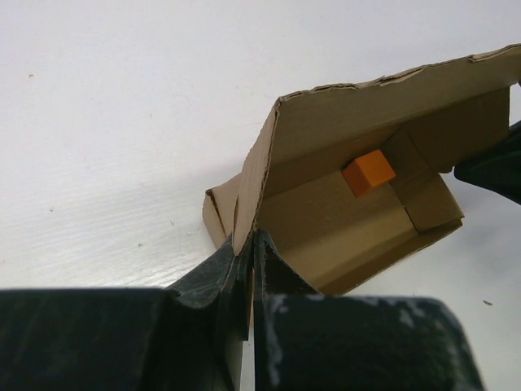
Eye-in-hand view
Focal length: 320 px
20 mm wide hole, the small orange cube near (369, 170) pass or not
No
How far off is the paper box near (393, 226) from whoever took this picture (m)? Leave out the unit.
0.281
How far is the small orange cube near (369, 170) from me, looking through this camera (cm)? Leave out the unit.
26.2
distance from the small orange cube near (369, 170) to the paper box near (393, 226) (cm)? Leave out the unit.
5.9
